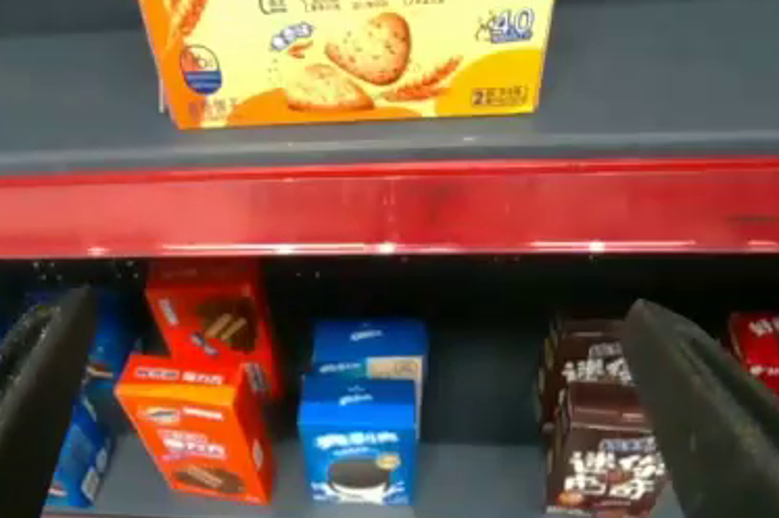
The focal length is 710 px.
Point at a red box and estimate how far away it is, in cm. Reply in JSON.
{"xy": [205, 293], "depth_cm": 64.0}
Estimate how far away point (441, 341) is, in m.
0.765
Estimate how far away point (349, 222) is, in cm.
32.7
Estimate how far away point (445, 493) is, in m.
0.666
